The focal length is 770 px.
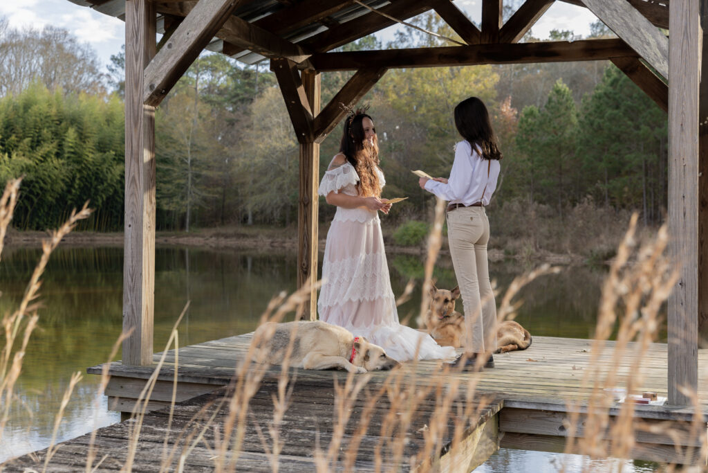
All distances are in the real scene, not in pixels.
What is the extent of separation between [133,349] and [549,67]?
30.6 meters

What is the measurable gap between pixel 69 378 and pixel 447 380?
15.1 feet

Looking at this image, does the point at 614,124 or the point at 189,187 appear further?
the point at 189,187

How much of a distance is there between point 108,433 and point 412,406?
2.00 metres

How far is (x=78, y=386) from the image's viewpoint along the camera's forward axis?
7.15 metres

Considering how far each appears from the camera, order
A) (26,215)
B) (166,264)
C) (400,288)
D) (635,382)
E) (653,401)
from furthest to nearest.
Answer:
(26,215) → (166,264) → (400,288) → (653,401) → (635,382)

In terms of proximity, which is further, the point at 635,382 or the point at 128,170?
the point at 128,170

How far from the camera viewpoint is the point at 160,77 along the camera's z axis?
4445mm

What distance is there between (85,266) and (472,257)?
53.8 feet

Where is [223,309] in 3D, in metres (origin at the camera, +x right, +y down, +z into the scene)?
(-2.05, 1.14, 12.09)

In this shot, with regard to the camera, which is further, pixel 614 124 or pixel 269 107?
pixel 269 107

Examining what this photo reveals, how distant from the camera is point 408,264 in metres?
18.9

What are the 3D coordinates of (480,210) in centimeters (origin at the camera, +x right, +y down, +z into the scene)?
(70, -14, 427)

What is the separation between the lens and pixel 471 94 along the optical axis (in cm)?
2627

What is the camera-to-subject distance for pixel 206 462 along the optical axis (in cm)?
260

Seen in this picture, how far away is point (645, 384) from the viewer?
4262 millimetres

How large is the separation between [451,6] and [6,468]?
4.96 m

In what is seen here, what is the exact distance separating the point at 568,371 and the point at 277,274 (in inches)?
523

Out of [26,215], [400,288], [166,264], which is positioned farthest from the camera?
[26,215]

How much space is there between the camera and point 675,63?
358 centimetres

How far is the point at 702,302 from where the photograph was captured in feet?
19.5

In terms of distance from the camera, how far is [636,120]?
2138 cm

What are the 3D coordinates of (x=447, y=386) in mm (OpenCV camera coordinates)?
(475, 761, 3895)
